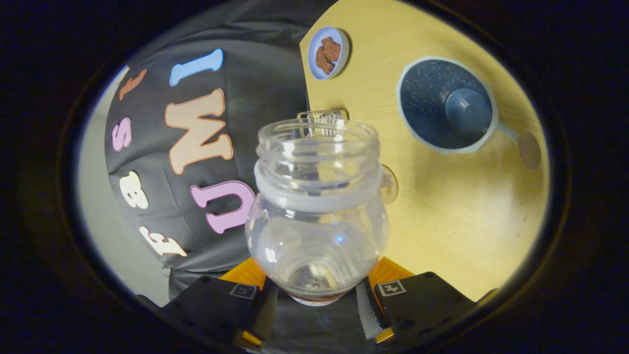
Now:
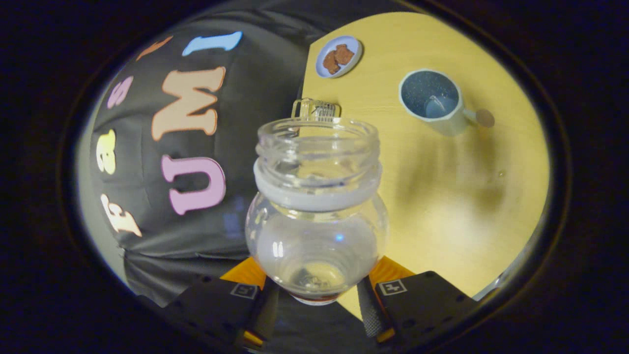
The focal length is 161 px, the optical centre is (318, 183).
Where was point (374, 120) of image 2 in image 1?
[385, 124]
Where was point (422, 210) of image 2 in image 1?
[447, 229]
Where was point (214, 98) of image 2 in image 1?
[221, 123]
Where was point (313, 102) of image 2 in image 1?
[314, 115]
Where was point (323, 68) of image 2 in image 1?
[318, 69]
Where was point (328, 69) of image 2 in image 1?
[322, 69]
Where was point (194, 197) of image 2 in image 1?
[230, 217]
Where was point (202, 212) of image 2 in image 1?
[239, 228]
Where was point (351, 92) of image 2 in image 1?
[354, 93]
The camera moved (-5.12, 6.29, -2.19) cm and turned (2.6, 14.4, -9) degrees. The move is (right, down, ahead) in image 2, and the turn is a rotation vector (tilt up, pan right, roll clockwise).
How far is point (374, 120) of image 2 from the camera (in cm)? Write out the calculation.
Same point in image 1: (385, 124)
Lens distortion: too large to triangulate
Estimated depth ≈ 31.4 cm
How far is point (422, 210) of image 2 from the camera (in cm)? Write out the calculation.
Same point in image 1: (447, 229)
Lens distortion: too large to triangulate
Estimated depth ≈ 24.4 cm
